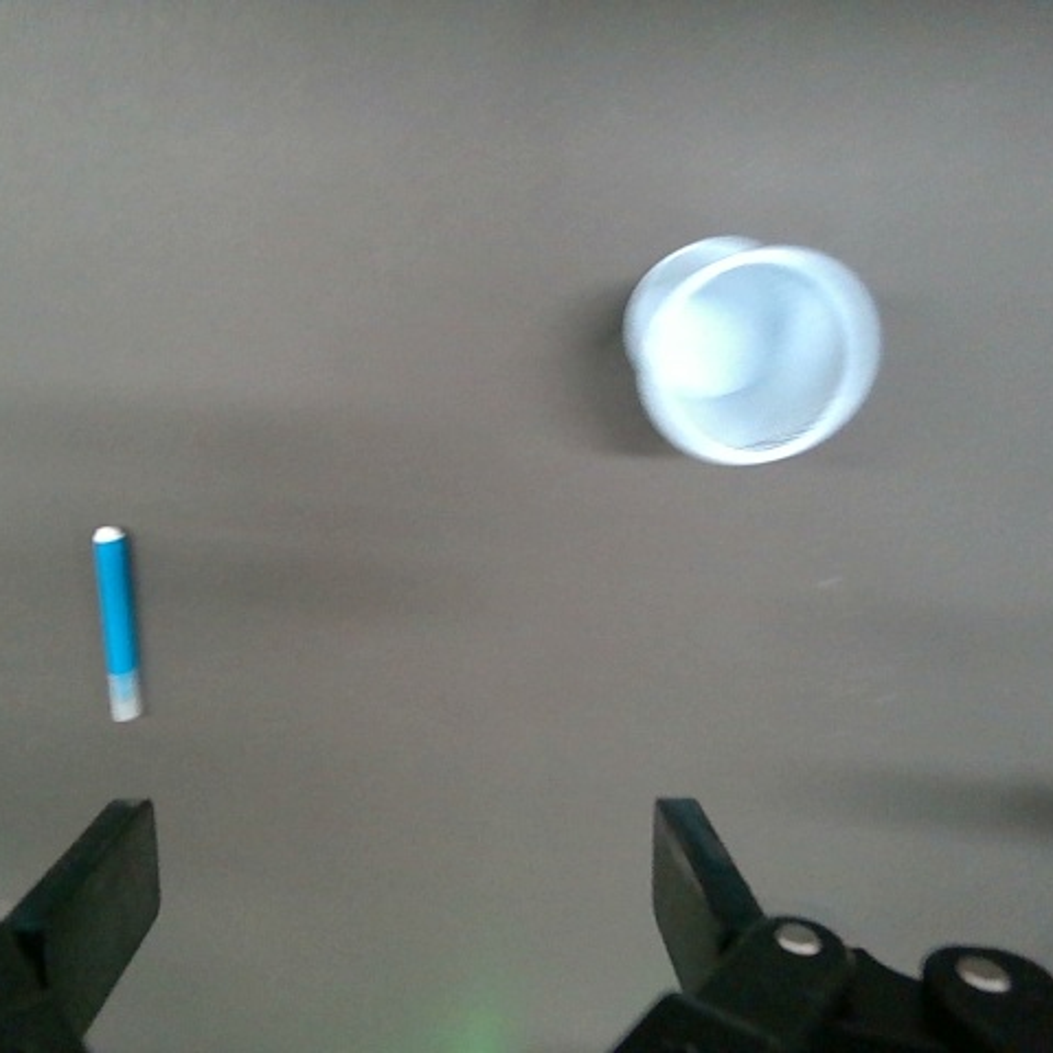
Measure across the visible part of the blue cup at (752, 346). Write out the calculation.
Real size ≈ 9.3 cm
Endpoints: (752, 240), (752, 463)
Size in pixels = 463 - 240 = 223 px
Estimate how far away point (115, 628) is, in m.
0.529
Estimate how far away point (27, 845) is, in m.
0.609
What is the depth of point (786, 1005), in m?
0.092
